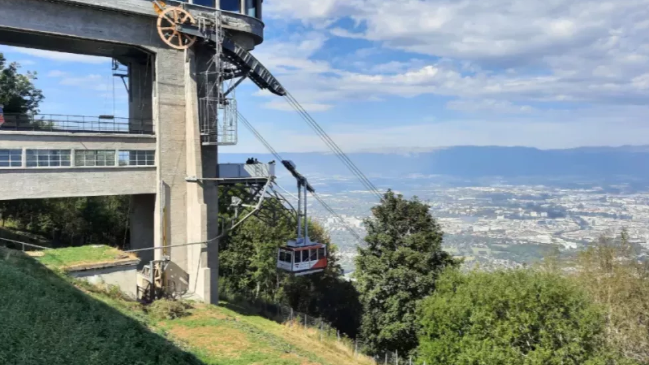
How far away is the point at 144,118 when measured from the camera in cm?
2850

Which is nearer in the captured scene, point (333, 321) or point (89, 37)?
point (89, 37)

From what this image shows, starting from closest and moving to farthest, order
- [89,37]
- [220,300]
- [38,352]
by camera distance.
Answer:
[38,352] < [89,37] < [220,300]

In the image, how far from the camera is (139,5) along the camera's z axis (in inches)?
930

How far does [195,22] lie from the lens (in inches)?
986

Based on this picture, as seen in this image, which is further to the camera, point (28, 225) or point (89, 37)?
point (28, 225)

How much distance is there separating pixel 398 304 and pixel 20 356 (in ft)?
68.6

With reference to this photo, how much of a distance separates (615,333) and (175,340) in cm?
2000

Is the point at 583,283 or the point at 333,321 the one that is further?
the point at 333,321

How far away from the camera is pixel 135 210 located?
27341 millimetres

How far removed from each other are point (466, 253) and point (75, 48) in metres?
63.9

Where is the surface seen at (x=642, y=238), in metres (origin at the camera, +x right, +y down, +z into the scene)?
(46.00, 8.12, 65.76)

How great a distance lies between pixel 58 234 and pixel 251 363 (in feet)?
87.8

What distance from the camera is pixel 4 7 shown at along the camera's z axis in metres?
21.0

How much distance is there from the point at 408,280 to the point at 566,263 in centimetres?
1104

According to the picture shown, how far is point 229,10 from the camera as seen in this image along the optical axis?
2667cm

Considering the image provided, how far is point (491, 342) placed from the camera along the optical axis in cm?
1940

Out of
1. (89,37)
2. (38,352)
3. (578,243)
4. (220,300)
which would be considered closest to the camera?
(38,352)

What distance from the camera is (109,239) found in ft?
116

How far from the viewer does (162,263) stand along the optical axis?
78.5ft

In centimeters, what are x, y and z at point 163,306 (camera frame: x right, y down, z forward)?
(-693, 536, 1981)

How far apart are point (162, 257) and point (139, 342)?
12.5 metres

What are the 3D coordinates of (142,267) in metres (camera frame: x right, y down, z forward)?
(-10.83, 5.07, 27.29)
